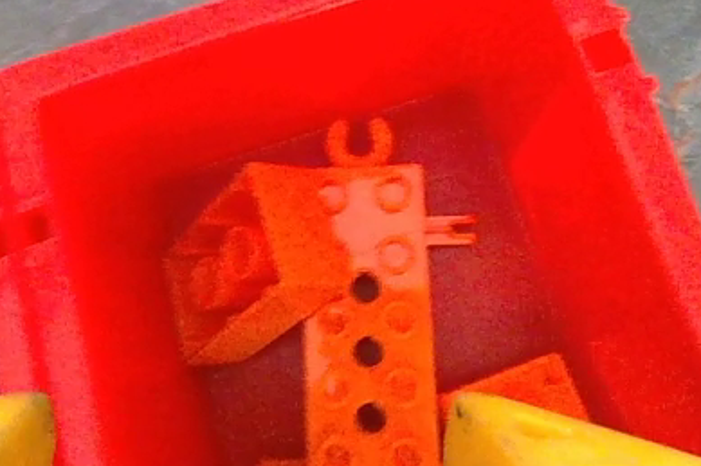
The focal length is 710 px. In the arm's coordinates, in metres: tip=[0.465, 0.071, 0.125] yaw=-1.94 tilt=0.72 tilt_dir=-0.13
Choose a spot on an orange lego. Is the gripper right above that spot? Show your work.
Orange lego: at (319, 249)
Going straight down, the gripper lands at: (321, 386)
Error right in the picture ≈ 0.003 m
Error up in the picture ≈ 0.031 m
Picture right, in the arm's axes = (cos(yaw), sin(yaw)) = (cos(-1.94), sin(-1.94)) = (-0.361, -0.933)
Picture up, in the arm's axes = (-sin(yaw), cos(yaw)) = (0.933, -0.361)
Move = error right × picture right + error up × picture up = 0.003 × (-0.361, -0.933) + 0.031 × (0.933, -0.361) = (0.028, -0.014) m
Goal = tip + move = (0.465, 0.071) + (0.028, -0.014) = (0.493, 0.057) m
Distance to move = √(0.028² + (-0.014)²) = 0.031 m
Lined up (within 0.02 m)? 0.031 ≥ 0.02, so no
